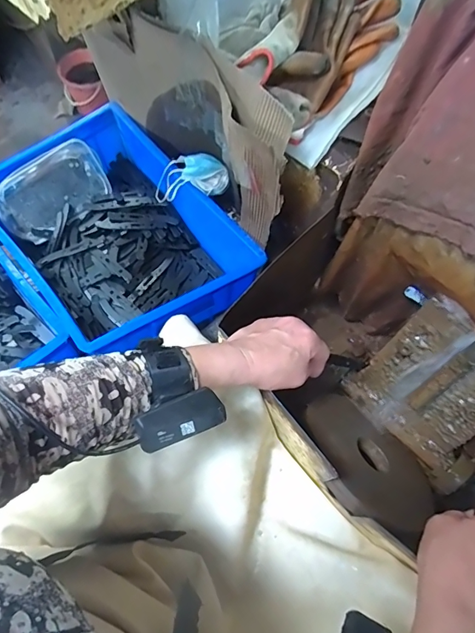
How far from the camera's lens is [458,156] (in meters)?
0.418

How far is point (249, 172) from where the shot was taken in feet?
1.792

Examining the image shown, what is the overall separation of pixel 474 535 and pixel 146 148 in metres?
0.742

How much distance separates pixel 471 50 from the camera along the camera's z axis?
0.404 metres

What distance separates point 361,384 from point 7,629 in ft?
1.670

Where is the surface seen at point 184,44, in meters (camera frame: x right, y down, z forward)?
(-0.067, -0.328, 0.550)

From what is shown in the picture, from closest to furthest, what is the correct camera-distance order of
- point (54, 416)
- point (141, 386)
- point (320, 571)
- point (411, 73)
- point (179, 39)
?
point (54, 416)
point (141, 386)
point (320, 571)
point (411, 73)
point (179, 39)

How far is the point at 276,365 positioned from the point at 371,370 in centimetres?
22.6

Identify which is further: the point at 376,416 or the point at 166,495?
the point at 376,416

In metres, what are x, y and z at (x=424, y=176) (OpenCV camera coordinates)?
(0.181, -0.132, 0.435)

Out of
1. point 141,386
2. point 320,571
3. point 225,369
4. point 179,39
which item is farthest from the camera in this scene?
point 179,39

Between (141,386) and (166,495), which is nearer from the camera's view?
(141,386)

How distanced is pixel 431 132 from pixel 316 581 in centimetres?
45.8

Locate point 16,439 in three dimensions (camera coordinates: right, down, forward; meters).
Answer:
(-0.153, 0.086, 0.266)

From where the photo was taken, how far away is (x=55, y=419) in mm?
285

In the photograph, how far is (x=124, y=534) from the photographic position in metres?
0.376

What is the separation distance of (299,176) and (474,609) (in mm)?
517

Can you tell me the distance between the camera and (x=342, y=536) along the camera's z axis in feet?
1.503

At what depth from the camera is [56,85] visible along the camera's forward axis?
2039 millimetres

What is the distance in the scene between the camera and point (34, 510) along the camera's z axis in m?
0.364

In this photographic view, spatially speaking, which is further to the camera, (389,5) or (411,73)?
(389,5)

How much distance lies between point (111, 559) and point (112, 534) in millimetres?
24

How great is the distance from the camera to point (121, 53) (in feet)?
2.029
